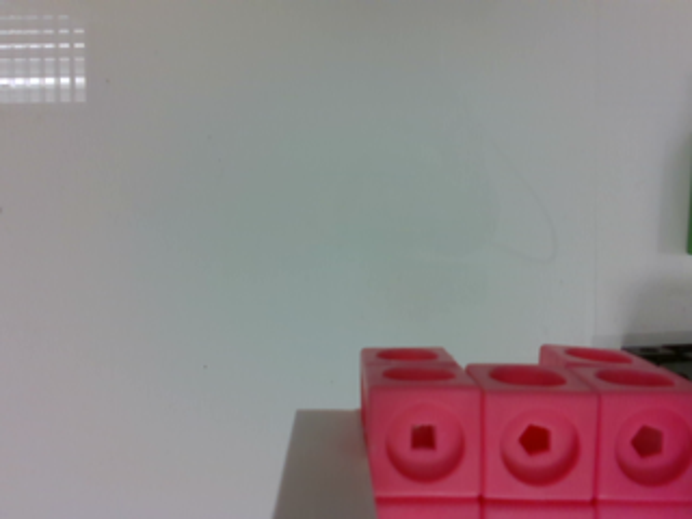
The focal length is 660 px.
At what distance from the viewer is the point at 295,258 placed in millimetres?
314

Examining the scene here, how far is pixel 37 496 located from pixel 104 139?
173mm

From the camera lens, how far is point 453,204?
314mm

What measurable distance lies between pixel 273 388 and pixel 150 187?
0.366 ft

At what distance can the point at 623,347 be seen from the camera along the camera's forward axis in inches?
12.47

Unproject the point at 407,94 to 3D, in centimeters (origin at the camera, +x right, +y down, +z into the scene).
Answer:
(2.8, -7.7, 31.1)

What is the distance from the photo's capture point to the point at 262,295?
0.32 m

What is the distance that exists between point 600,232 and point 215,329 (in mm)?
188

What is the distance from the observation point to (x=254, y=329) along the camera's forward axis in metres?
0.32

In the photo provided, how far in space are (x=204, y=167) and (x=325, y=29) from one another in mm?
86

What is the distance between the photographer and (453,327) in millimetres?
317

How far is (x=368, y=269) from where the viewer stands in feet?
1.03

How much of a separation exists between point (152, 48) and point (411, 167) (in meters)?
0.13

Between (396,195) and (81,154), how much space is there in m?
0.15

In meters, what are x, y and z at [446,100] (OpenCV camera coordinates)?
(0.046, -0.074, 0.311)

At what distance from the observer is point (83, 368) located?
1.037 ft

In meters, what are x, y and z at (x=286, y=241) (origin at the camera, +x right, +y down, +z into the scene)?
(-0.029, -0.008, 0.314)

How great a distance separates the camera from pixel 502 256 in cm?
31.5
